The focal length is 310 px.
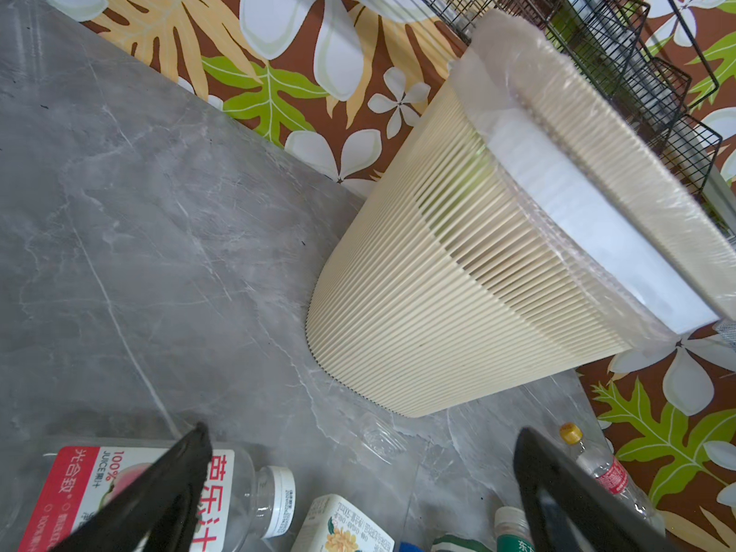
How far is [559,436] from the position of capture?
550 mm

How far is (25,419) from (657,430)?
0.965 m

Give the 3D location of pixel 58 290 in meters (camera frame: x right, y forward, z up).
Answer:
(-0.239, 0.231, -0.011)

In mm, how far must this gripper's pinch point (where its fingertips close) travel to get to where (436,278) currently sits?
142

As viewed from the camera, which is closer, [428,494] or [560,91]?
[560,91]

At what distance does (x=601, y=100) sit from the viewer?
0.136 meters

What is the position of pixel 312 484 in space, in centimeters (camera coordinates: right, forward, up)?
(-4.9, 26.9, -17.0)

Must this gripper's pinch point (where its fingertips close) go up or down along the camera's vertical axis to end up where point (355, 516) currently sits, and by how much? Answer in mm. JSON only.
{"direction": "down", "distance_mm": 114}

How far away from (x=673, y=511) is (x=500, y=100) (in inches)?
32.85

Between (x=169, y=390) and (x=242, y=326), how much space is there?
81 mm

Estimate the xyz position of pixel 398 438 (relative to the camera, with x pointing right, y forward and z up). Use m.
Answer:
(0.033, 0.347, -0.169)

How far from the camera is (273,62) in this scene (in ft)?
1.491

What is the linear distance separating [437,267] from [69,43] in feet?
1.673

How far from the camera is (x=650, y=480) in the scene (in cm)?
64.2

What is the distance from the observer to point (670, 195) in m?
0.144

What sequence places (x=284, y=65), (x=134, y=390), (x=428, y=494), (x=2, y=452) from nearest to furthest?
(x=2, y=452) < (x=134, y=390) < (x=428, y=494) < (x=284, y=65)

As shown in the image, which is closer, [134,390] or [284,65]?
[134,390]

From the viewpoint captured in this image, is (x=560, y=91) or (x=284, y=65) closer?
(x=560, y=91)

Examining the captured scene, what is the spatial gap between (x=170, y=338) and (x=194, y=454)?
0.700 feet

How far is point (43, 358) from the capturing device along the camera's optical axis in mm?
207

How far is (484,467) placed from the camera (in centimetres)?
40.4

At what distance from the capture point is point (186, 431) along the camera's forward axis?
0.234 metres

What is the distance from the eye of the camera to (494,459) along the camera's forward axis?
0.423 m

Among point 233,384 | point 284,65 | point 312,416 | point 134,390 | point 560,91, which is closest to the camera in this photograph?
point 560,91

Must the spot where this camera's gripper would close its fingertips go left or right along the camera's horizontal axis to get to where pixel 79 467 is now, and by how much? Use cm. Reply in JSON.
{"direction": "left", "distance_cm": 15.1}

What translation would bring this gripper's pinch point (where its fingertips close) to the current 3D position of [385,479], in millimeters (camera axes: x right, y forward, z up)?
(20, 217, -142)

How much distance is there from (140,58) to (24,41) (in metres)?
0.141
